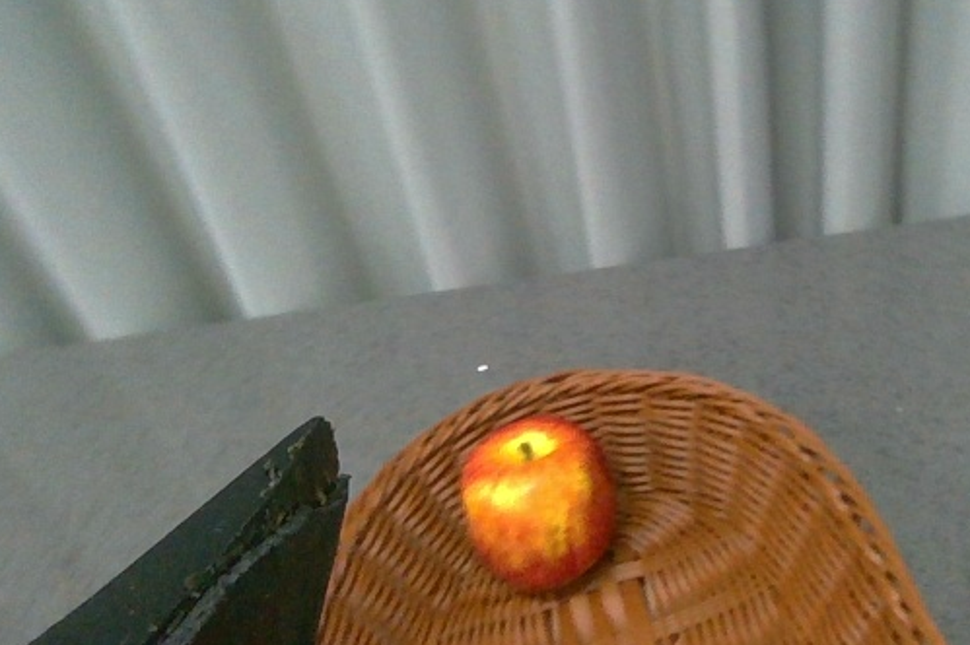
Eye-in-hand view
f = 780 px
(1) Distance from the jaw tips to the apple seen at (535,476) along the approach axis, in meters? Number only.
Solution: 0.163
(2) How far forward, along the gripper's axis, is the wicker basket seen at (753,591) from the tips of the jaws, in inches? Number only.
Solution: 5.8
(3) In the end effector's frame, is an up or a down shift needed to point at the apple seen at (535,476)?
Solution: down
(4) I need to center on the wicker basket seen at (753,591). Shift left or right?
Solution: right
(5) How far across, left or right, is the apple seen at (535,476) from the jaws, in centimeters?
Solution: 2.8 left
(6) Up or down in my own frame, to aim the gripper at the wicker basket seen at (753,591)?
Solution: down
